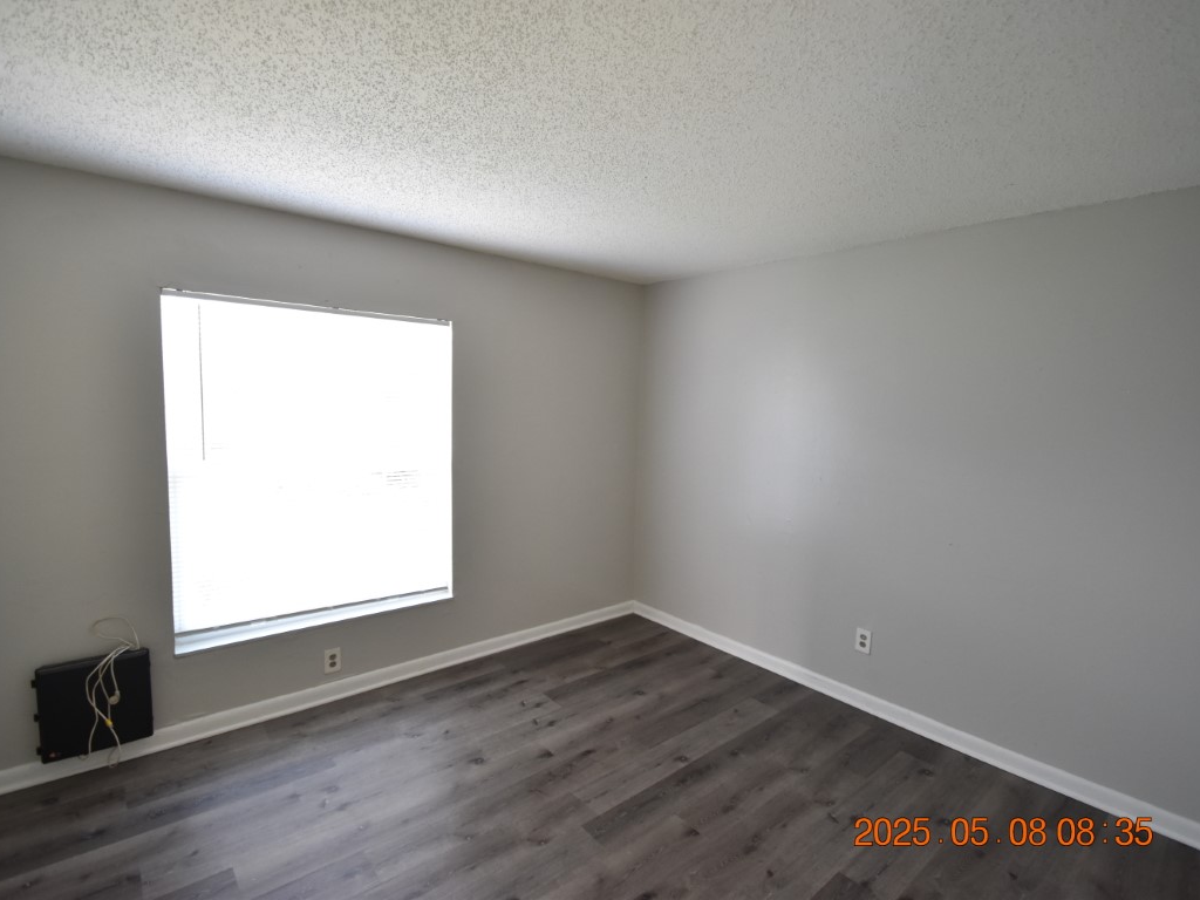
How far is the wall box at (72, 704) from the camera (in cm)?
226.8
